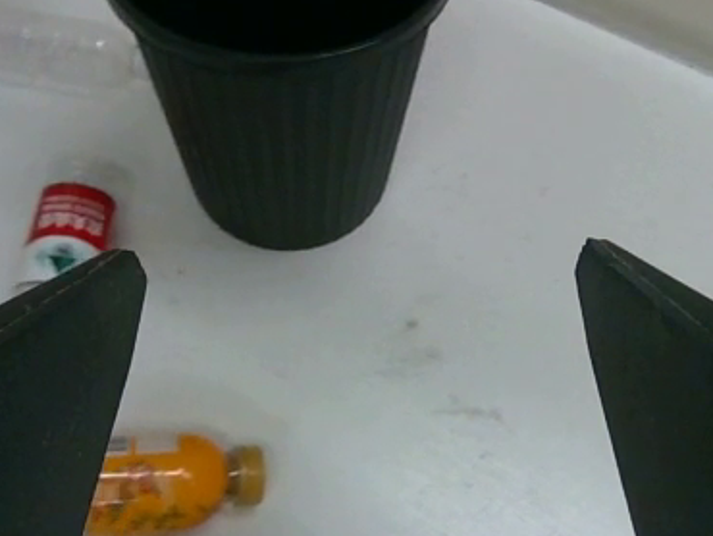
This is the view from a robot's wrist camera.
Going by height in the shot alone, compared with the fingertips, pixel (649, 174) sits higher.
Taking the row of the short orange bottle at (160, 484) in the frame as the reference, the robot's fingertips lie above it.
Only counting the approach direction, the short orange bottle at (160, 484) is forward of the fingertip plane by 7 cm.
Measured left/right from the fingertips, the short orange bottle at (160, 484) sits 14 cm to the left.
